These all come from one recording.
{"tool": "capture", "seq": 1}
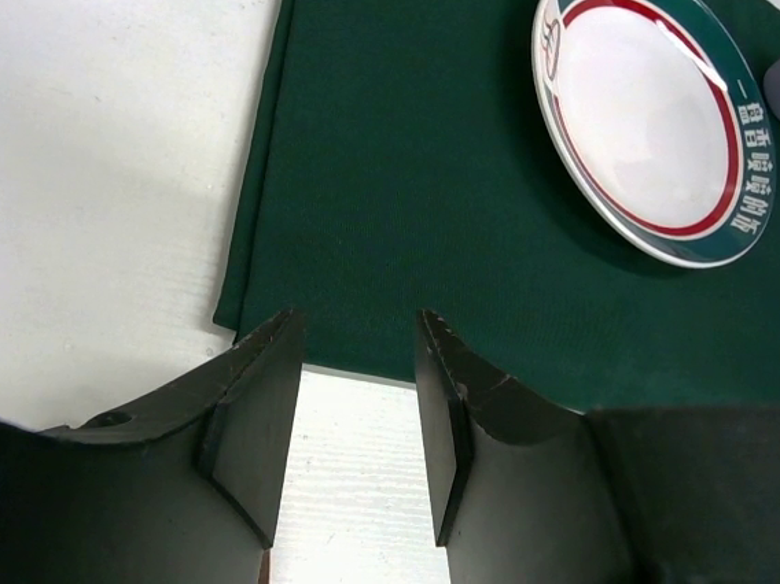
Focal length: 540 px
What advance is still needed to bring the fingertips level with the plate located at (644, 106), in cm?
The gripper's remaining advance to be level with the plate located at (644, 106) is 20.3 centimeters.
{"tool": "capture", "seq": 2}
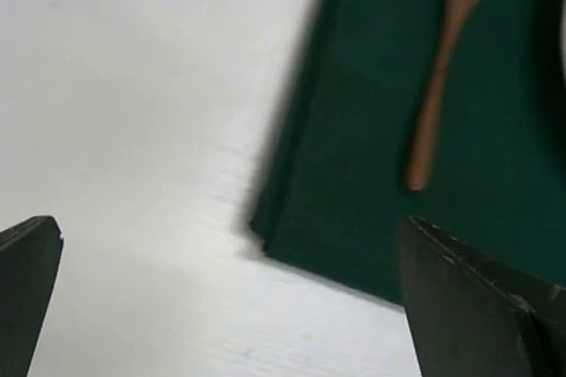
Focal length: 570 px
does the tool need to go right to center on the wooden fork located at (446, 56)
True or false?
True.
